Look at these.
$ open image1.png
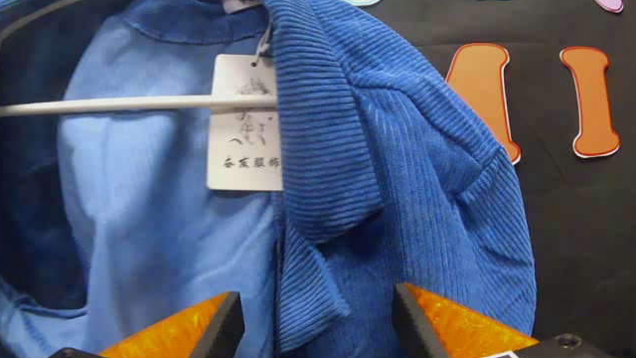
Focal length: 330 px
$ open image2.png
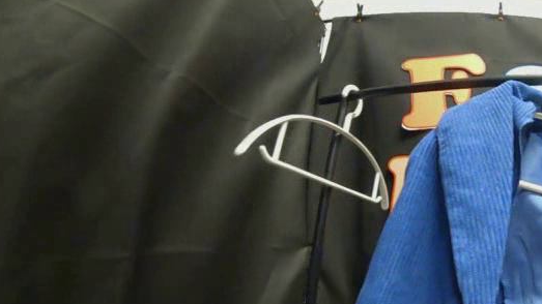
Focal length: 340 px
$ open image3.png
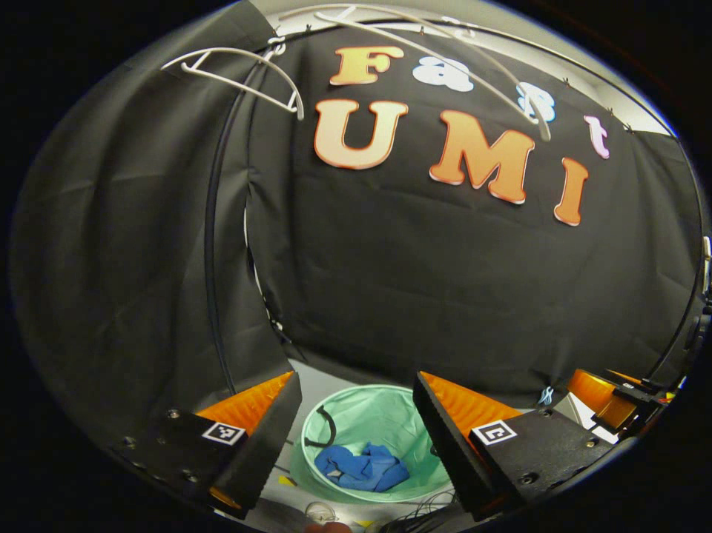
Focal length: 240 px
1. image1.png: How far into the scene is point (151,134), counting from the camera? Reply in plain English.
Point (151,134) appears at a camera distance of 16.5 centimetres.
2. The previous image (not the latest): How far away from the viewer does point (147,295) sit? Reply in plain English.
The depth of point (147,295) is 55.6 centimetres.
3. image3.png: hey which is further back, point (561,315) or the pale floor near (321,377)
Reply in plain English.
Looking at point (561,315) and the pale floor near (321,377), the one further back is the pale floor near (321,377).
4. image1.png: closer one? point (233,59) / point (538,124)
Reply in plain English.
Of point (233,59) and point (538,124), nearest the camera position is point (233,59).
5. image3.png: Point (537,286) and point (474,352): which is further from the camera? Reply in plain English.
Of point (537,286) and point (474,352), the one farther from the camera is point (474,352).
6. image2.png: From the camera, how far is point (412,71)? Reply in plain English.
The distance from the camera to point (412,71) comes out to 100.4 centimetres.
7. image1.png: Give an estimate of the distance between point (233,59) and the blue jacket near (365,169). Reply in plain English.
As the crow flies, point (233,59) to the blue jacket near (365,169) is 11.3 centimetres.
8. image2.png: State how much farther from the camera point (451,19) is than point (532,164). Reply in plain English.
With point (532,164) set to zero depth, point (451,19) sits at 75.1 centimetres.
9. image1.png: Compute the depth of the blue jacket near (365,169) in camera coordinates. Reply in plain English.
The blue jacket near (365,169) sits 17.0 centimetres from the camera.
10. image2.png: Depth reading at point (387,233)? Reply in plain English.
The camera sees point (387,233) at a depth of 22.8 centimetres.
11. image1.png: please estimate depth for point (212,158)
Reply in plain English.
Looking through the camera, point (212,158) is about 18.6 centimetres away.
